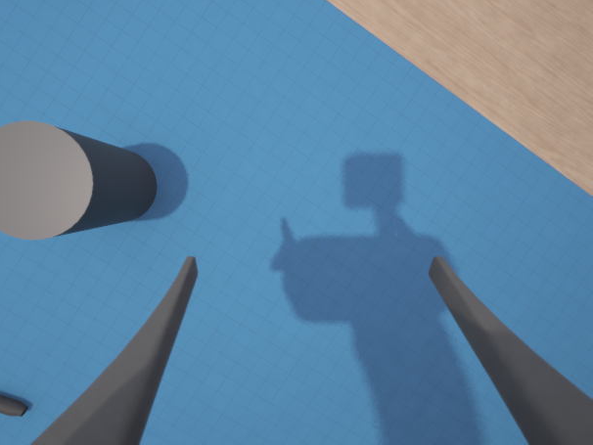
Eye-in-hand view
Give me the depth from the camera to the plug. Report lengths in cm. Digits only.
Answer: 21.0
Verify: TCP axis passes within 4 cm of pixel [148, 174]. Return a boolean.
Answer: False
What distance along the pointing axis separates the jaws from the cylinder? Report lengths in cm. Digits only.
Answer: 4.4
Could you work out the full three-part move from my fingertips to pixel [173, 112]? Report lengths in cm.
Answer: left: 8.6, up: 1.4, forward: 14.2
